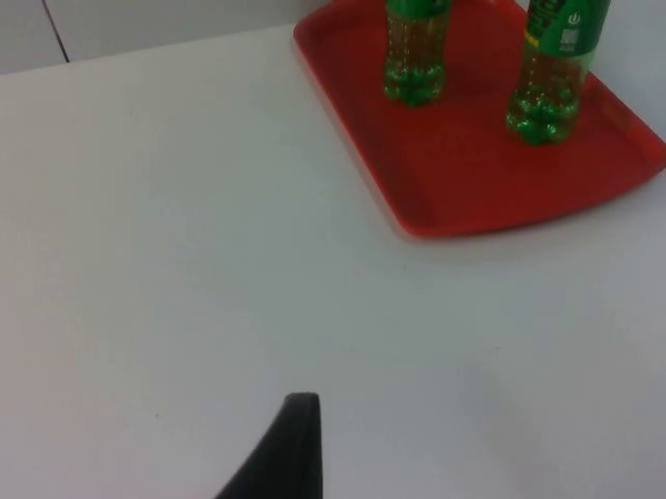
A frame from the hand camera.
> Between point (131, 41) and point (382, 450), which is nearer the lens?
Point (382, 450).
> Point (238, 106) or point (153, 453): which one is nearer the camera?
Point (153, 453).
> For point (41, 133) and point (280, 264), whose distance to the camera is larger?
Point (41, 133).
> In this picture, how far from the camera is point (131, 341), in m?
0.463 m.
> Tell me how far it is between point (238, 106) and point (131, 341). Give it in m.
0.281 m.
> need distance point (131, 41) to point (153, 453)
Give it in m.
0.468 m.
